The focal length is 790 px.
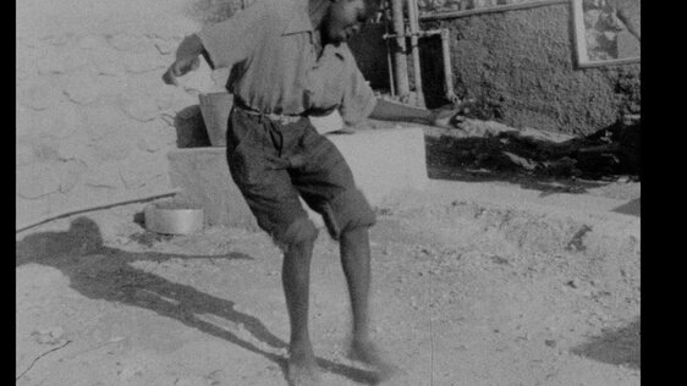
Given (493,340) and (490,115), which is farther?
(490,115)

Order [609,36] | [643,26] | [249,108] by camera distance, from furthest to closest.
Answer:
[609,36]
[249,108]
[643,26]

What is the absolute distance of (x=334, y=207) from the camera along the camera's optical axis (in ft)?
10.4

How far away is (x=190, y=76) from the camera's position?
634 centimetres

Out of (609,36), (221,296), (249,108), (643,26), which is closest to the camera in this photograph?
(643,26)

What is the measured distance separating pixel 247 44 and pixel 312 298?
1505mm

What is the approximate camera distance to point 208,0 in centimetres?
620

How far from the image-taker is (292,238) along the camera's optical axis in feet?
10.0

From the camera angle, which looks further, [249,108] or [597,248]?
[597,248]

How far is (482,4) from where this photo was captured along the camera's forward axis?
30.0 ft

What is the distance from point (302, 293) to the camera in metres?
3.07

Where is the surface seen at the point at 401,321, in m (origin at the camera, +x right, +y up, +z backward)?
(0.27, -0.60, -3.67)

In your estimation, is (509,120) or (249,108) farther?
(509,120)

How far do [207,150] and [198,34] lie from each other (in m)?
2.96

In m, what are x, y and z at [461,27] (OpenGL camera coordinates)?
(1.39, 1.95, -9.36)

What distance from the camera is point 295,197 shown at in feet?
10.3

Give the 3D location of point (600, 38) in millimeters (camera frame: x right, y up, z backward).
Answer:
(2708, 1627, -8399)

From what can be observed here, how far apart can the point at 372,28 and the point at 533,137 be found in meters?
2.65

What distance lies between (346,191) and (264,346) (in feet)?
2.61

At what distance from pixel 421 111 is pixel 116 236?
10.5 ft

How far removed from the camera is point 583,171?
6866mm

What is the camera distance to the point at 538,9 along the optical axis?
28.2 feet

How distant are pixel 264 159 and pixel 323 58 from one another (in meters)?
0.46
